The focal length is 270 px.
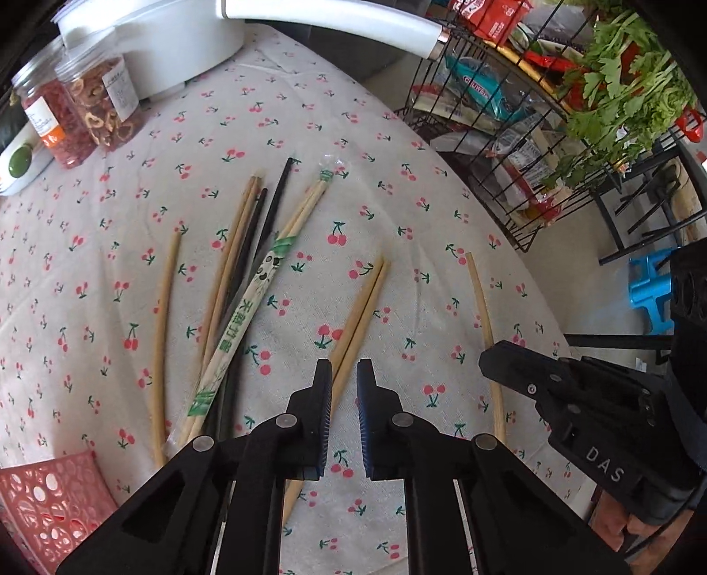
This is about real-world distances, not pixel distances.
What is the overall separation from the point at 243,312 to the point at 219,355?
2.7 cm

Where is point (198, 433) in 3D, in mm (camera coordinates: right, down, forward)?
(-81, 74, 120)

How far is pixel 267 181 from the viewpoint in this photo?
17.6 centimetres

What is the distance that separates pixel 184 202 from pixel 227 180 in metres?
0.04

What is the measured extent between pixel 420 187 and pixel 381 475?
19.8 cm

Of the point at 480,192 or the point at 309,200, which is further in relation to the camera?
the point at 480,192

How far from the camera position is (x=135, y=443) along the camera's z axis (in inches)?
4.41

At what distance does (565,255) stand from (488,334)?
980 mm

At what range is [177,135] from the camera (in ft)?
0.56

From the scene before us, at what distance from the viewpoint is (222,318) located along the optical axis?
145 millimetres

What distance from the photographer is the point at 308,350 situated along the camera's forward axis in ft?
0.49

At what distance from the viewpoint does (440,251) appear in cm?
18.4

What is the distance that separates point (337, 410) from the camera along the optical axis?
14.4cm

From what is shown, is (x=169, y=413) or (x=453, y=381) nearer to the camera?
(x=169, y=413)

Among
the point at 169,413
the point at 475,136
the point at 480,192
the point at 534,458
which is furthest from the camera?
the point at 480,192

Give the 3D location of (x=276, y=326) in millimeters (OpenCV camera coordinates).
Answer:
(-39, 16, 151)

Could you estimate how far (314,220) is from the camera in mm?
174

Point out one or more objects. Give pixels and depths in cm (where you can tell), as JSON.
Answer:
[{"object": "pink perforated basket", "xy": [48, 504]}, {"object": "white pot", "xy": [176, 40]}, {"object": "black wire rack", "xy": [552, 146]}, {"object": "cherry-print tablecloth", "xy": [397, 146], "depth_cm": 20.7}]
